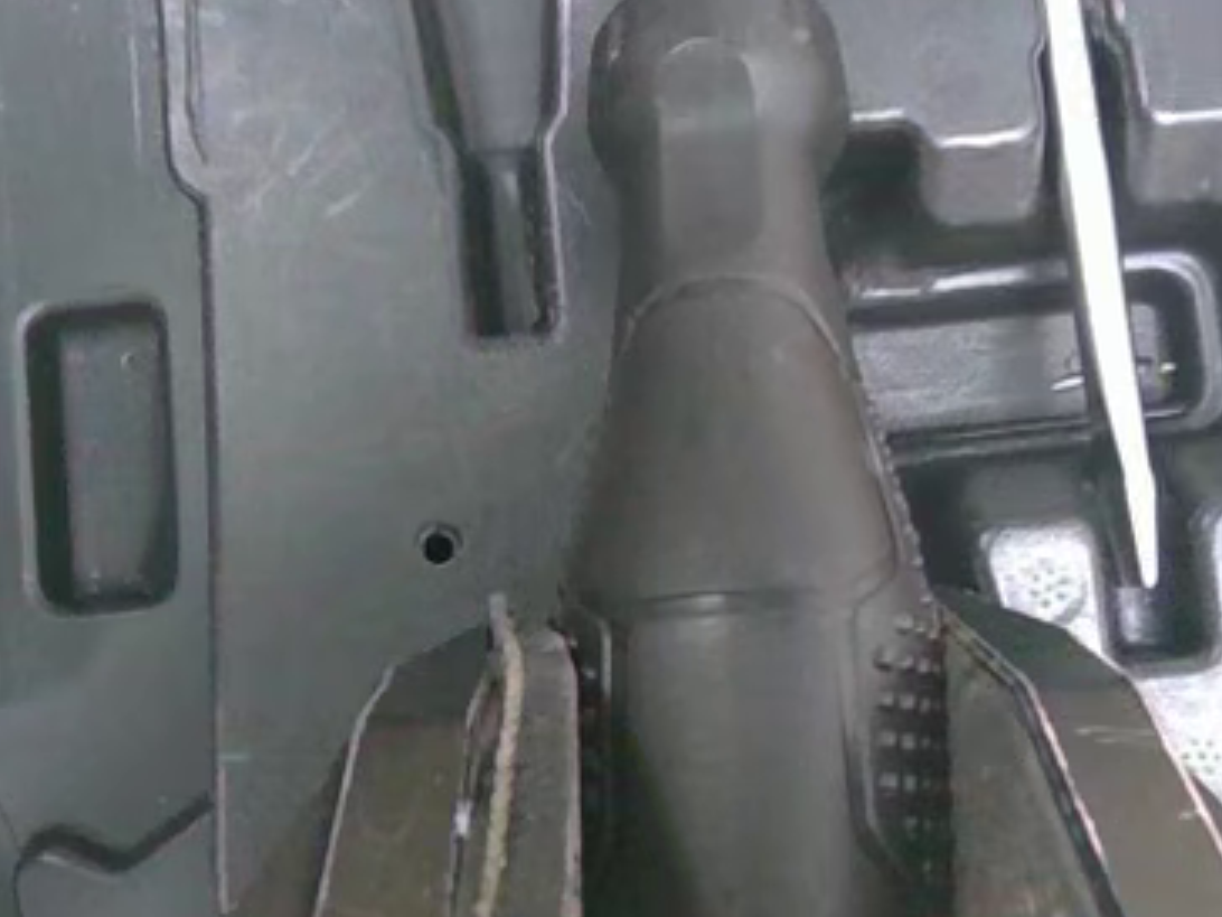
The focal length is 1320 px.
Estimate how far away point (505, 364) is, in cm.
11.6
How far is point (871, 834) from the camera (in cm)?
7.8
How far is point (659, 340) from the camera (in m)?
0.087
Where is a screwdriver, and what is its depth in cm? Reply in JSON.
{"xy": [746, 596], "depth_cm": 8.0}
